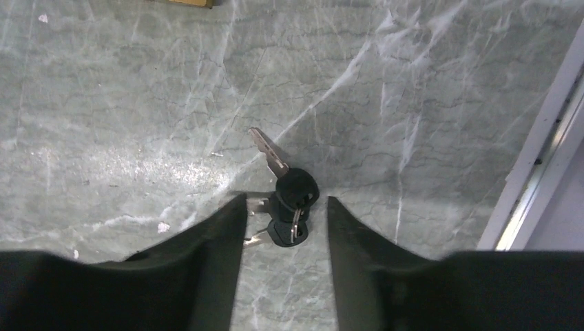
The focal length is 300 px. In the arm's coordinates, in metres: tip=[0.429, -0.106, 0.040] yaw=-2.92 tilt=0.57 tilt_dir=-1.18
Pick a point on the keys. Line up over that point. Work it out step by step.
Keys: at (295, 193)
Going straight down, the gripper lands at: (291, 186)
Error right in the picture: about 0.002 m
Error up in the picture: about -0.004 m
Picture right, in the arm's axes = (cos(yaw), sin(yaw)) = (cos(-2.92), sin(-2.92)) = (-0.976, -0.220)
Picture up, in the arm's axes = (-sin(yaw), cos(yaw)) = (0.220, -0.976)
Move = error right * picture right + error up * picture up = 0.002 * (-0.976, -0.220) + (-0.004) * (0.220, -0.976) = (-0.003, 0.003) m
Target = tip + move = (0.429, -0.106) + (-0.003, 0.003) = (0.426, -0.103) m
Length of the move = sqrt((-0.003)^2 + 0.003^2) = 0.004 m
Lined up to begin with (within 0.02 m)? 0.004 < 0.02, so yes
